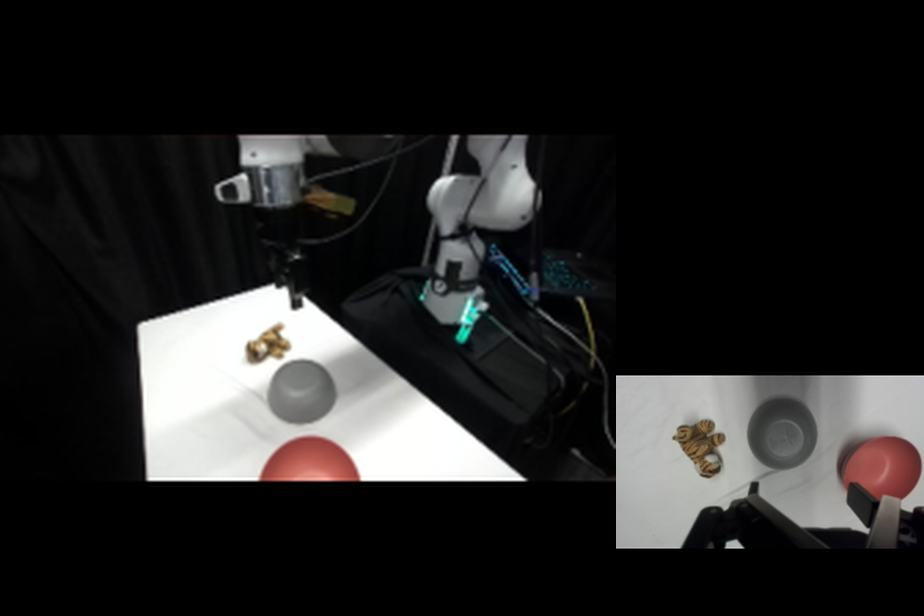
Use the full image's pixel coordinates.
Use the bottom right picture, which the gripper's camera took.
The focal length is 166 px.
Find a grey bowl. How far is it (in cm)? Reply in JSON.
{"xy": [782, 433], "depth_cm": 36.1}
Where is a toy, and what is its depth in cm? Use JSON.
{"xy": [700, 446], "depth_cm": 36.6}
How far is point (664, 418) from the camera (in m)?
0.410
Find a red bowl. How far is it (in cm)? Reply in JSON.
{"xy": [883, 465], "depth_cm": 44.4}
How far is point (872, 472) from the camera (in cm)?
45.0
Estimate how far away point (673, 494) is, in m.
0.467
